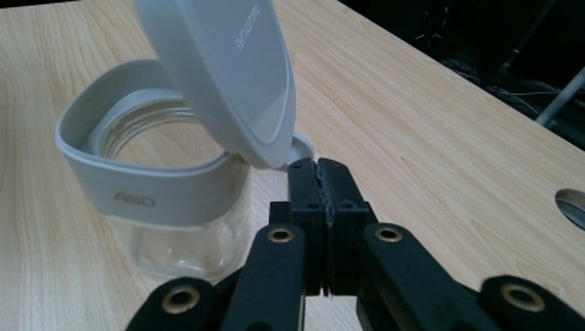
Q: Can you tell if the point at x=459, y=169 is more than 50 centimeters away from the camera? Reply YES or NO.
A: NO
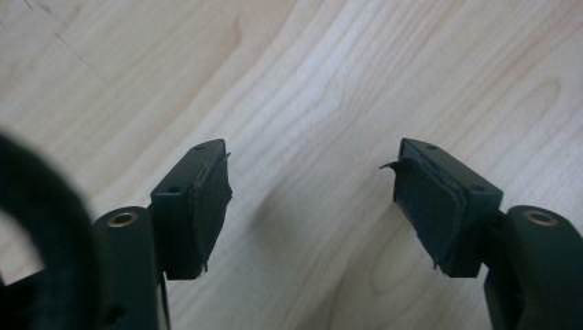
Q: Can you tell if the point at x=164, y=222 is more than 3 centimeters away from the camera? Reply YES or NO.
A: YES
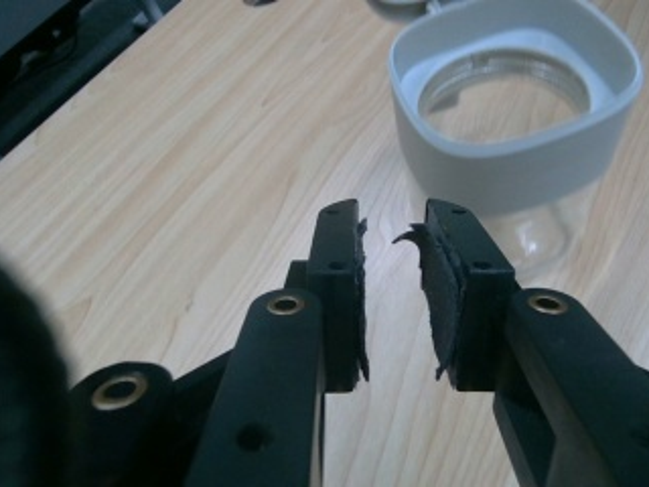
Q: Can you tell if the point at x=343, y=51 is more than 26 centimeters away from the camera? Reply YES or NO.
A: YES
